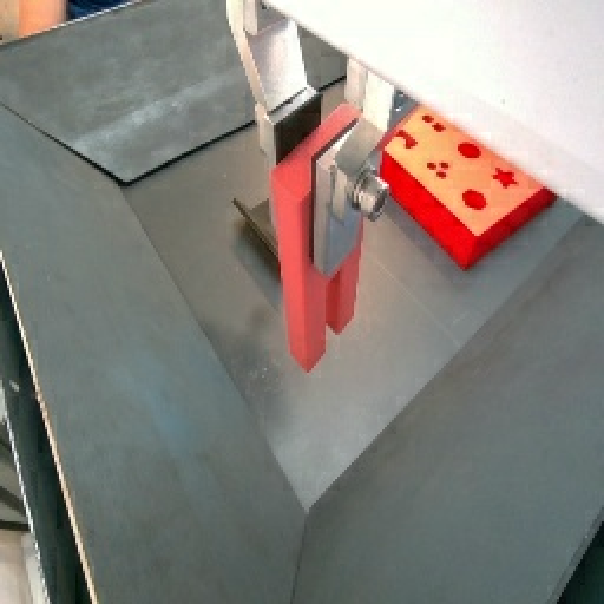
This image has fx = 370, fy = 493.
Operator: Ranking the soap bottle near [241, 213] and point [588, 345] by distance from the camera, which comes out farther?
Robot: Soap bottle not visible.
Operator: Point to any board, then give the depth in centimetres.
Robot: [473, 175], 55 cm
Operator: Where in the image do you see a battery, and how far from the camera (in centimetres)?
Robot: Battery not found.
